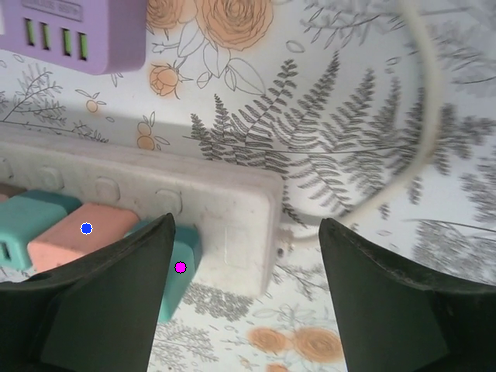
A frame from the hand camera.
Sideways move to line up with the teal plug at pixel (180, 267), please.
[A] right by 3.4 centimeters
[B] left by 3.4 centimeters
[B] left by 3.4 centimeters
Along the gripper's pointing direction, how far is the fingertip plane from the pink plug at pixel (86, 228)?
0.8 centimeters
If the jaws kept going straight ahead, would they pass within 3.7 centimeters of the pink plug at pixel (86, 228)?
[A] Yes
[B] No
[B] No
